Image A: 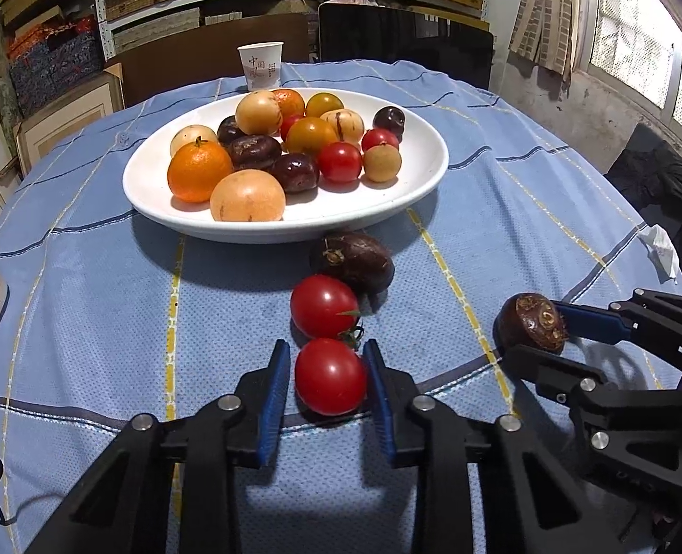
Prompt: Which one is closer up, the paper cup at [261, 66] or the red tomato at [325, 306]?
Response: the red tomato

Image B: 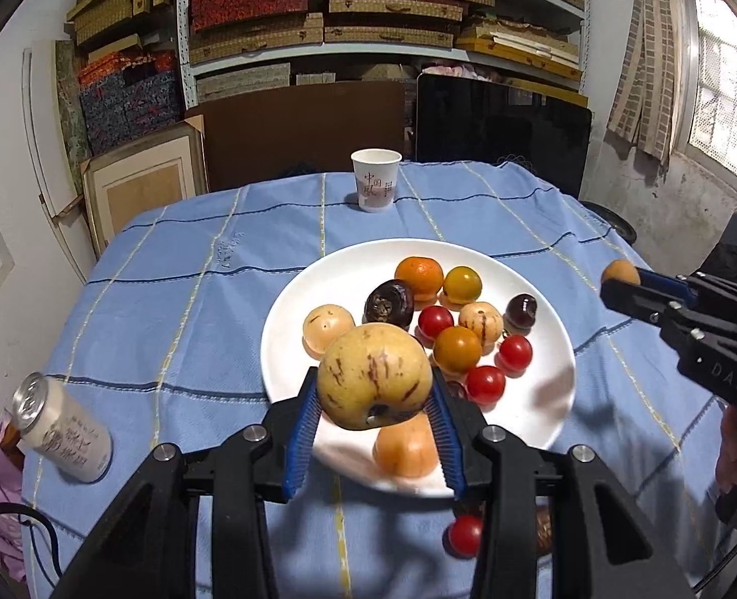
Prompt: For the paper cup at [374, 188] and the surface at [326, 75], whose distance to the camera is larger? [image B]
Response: the surface at [326, 75]

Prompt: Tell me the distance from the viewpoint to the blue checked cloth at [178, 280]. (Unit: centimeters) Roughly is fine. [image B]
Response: 33 centimetres

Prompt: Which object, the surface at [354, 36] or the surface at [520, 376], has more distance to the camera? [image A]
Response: the surface at [354, 36]

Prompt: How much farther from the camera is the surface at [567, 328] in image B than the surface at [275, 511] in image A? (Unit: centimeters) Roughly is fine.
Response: 19 centimetres

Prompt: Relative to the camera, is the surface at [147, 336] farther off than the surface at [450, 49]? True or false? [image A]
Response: false

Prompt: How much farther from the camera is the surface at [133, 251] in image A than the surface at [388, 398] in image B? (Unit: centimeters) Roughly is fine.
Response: 7 centimetres

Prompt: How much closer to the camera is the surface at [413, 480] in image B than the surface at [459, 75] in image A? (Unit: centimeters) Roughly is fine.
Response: 102 centimetres

